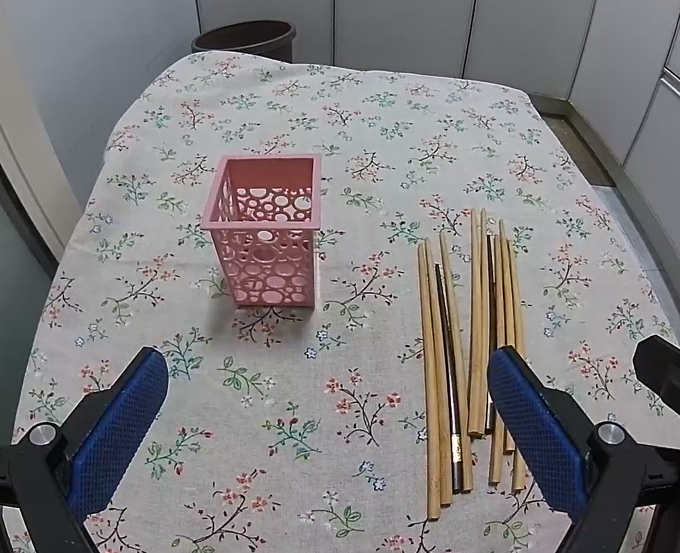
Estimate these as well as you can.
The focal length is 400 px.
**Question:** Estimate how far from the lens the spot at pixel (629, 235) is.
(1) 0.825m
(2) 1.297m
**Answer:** 1

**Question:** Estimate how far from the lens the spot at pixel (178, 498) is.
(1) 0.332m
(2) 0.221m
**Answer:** 2

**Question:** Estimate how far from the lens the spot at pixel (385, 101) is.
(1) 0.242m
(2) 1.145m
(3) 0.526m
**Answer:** 3

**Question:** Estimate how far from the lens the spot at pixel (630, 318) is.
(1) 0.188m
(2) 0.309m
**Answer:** 2

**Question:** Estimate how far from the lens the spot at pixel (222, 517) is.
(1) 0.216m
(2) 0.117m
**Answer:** 1

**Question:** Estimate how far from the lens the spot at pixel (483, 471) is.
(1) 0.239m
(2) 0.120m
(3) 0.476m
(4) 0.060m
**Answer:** 1

